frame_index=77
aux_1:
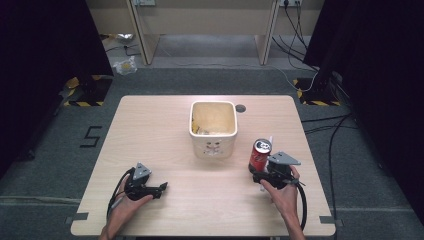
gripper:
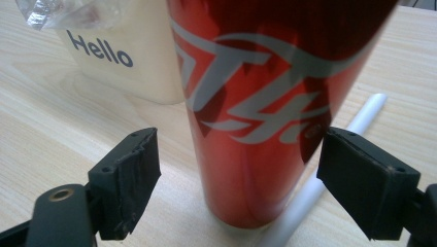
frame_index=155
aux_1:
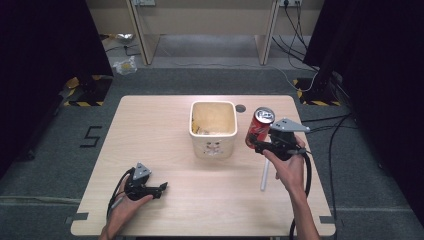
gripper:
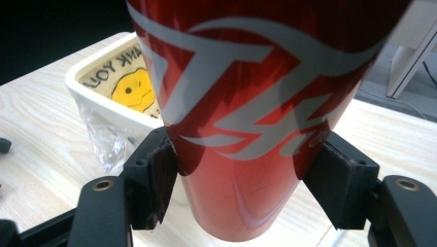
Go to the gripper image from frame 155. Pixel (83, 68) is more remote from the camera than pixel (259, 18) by 7.6 inches.
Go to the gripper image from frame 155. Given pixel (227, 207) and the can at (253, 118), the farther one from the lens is pixel (227, 207).
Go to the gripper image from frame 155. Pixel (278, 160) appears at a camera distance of 2.6 inches.
